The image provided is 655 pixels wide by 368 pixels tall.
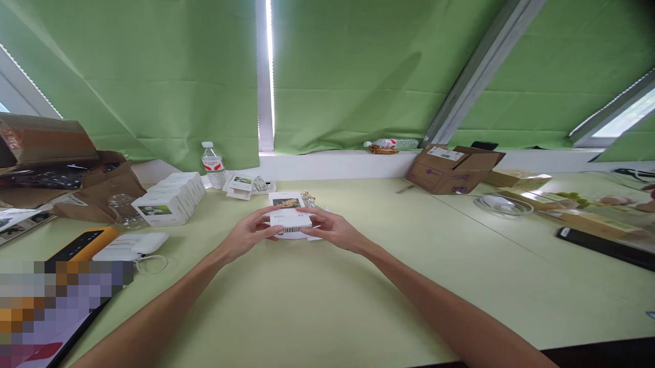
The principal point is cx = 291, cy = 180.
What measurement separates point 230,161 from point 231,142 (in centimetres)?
9.1

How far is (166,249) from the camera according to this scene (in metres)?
0.352

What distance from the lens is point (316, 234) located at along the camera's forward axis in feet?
0.966

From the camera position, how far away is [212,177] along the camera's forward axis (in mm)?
617

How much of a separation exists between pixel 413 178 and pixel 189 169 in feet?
2.825

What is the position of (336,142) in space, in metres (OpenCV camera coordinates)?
(0.194, -0.214, 0.683)

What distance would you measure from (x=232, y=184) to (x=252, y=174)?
10.3cm

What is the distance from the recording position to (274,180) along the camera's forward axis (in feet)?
2.061

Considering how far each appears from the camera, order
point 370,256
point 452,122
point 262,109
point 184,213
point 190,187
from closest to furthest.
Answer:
point 370,256
point 184,213
point 190,187
point 262,109
point 452,122

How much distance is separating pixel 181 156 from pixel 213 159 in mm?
98

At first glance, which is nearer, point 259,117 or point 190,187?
point 190,187

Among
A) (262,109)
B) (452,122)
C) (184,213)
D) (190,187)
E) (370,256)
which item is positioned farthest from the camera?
(452,122)

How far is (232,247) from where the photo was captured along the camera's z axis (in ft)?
0.876

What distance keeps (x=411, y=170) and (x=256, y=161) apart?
639 millimetres

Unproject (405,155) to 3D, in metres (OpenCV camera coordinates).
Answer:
(0.453, -0.133, 0.631)

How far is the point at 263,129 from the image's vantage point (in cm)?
59.5

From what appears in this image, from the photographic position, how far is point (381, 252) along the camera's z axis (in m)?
0.266

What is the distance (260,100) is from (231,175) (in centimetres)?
36.1

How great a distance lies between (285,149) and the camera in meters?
0.657

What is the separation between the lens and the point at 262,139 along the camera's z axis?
615 mm

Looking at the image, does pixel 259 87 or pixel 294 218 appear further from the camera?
pixel 259 87

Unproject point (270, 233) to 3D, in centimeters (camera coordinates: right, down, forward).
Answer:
(-3.6, 12.3, 28.2)

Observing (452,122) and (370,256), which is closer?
(370,256)
